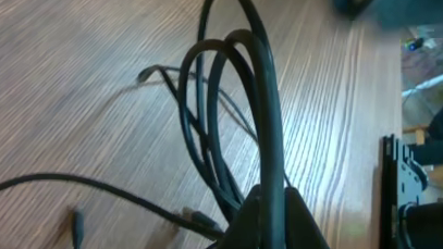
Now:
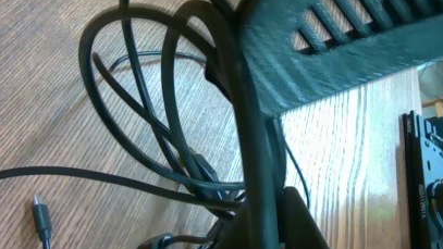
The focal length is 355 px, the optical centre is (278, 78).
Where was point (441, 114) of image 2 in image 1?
[420, 142]
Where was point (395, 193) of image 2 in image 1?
[369, 211]
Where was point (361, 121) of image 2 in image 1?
[344, 139]
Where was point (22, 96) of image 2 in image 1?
[30, 80]
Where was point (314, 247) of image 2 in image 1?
on the gripper
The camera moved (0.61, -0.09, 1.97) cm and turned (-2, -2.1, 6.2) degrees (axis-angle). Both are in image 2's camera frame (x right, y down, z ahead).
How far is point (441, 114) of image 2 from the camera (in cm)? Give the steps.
Match in image 1: (420, 142)
Lens distortion: small
With the camera's turn undone = (420, 142) rotated by (2, 2.1, -6.2) degrees = (440, 114)
Shift in x = 440 − 441 = -1 px, too small to triangulate
Estimated depth ≈ 181.6 cm
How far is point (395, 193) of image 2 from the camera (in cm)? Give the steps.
Match in image 1: (369, 211)
Lens distortion: small
With the camera's turn undone = (369, 211) rotated by (2, 2.1, -6.2) degrees = (395, 187)
Shift in y = 187 − 193 = -6 px, too small to triangulate
Estimated depth ≈ 44.8 cm
